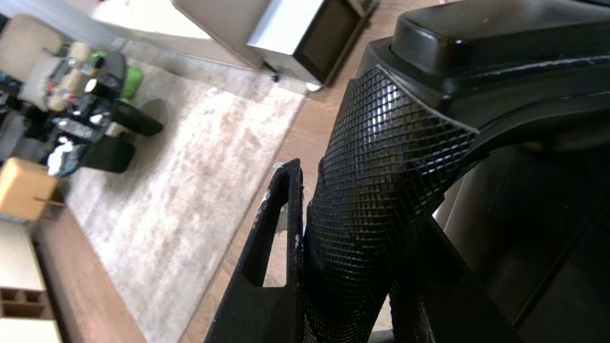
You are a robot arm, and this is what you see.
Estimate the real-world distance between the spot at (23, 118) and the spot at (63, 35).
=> 1.35 meters
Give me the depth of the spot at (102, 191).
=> 2.90 meters
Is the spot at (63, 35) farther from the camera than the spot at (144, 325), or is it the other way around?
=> the spot at (63, 35)
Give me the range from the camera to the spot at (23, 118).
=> 4.11 meters
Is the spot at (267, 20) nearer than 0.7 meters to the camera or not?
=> no
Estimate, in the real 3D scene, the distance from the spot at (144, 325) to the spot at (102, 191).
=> 1.34 meters
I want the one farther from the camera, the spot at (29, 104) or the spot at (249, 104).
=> the spot at (29, 104)
